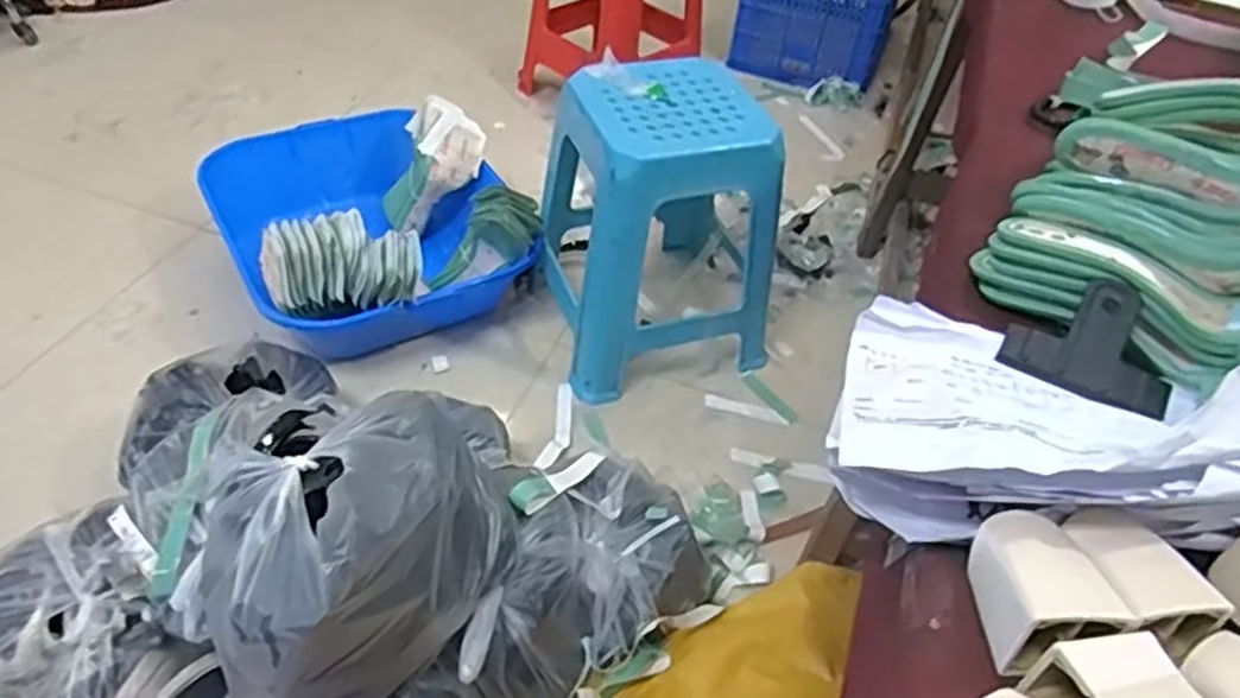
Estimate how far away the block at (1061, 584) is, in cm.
48.6
